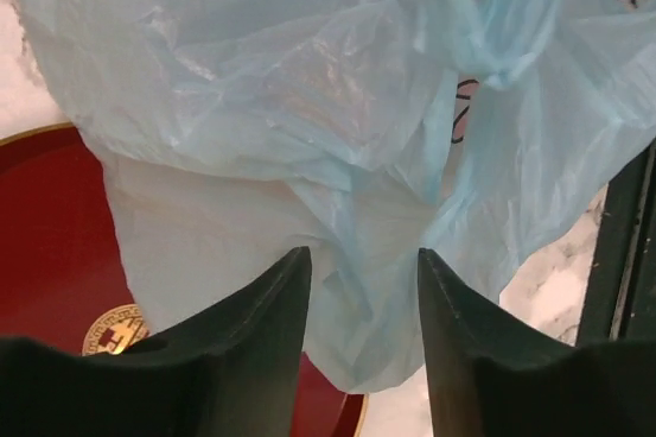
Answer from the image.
The distance from the fingertips to the red plate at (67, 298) is 25.1 cm.
Measured sideways from the fingers, the position of the bag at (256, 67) is 3.4 cm left.
The distance from the camera to the bag is 14.8 cm.
